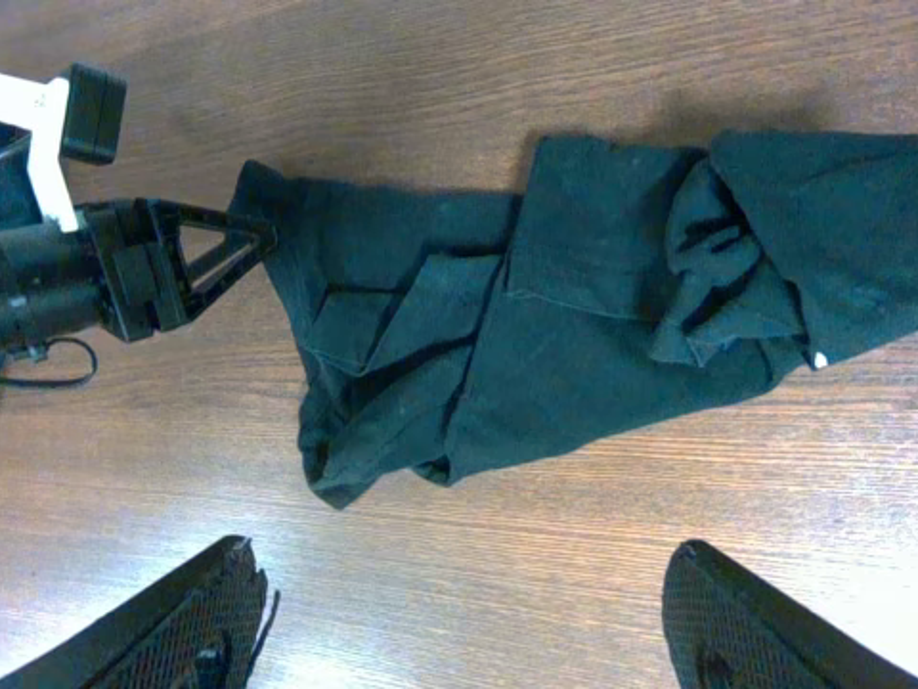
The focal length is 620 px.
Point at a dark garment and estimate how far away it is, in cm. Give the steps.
Position in the image: (519, 326)
Edge pixels: (586, 139), (610, 433)
Span in pixels = √((610 - 586)² + (433 - 139)²) = 295 px
Physical span ≈ 15.5 cm
Depth = focal length × physical span / span in pixels = 620 × 15.5 / 295 = 32.6 cm
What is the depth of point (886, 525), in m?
0.282
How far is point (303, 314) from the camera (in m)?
0.388
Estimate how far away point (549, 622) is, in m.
0.337
